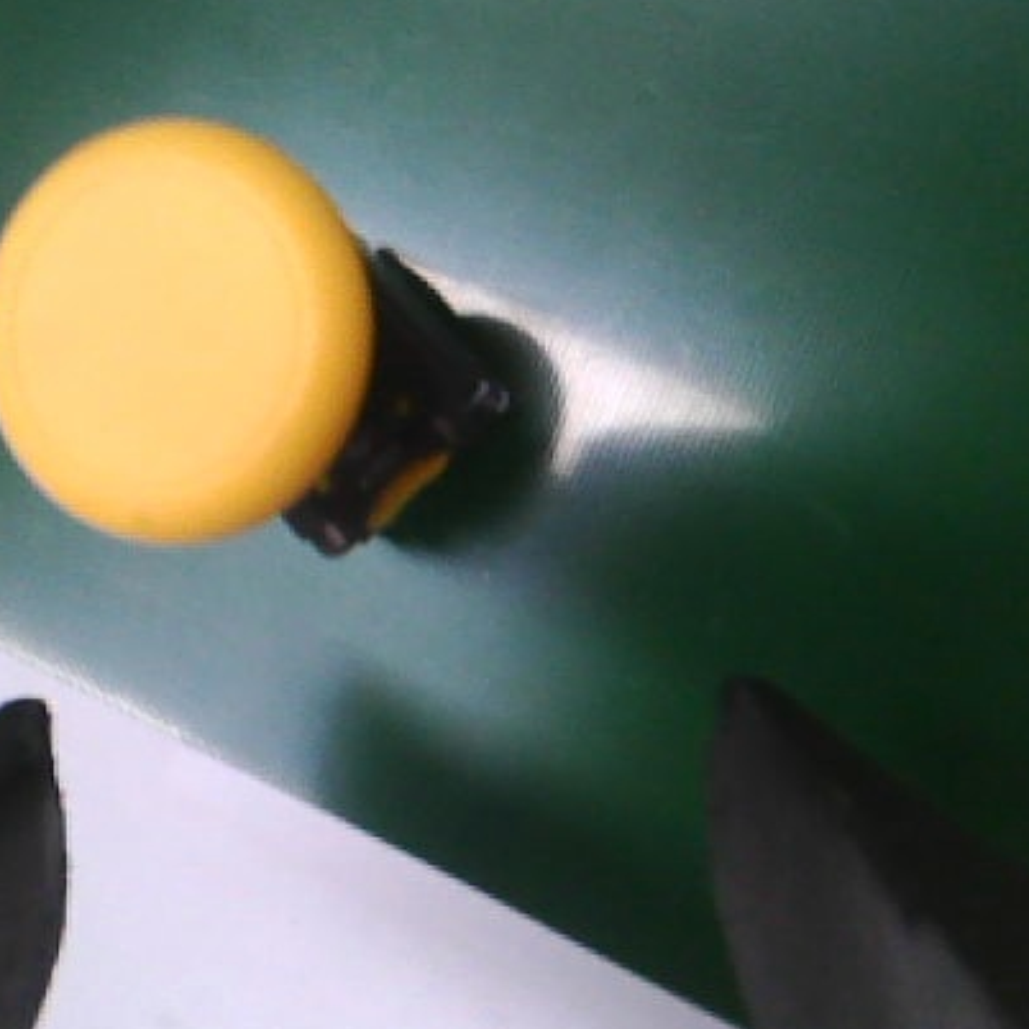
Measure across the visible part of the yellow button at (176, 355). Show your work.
True span ~ 3.8 cm
Endpoints: (176, 119), (176, 541)
Apparent span = 541 - 119 = 422 px
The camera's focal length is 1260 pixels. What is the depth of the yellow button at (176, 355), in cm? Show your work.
Distance = focal length * true span / apparent span = 1260 * 3.8 / 422 = 11.3 cm
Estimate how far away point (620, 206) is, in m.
0.181
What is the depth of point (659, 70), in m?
0.180
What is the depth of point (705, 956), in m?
0.175
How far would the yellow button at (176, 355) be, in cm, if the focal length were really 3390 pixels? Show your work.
Distance = focal length * true span / apparent span = 3390 * 3.8 / 422 = 30.5 cm
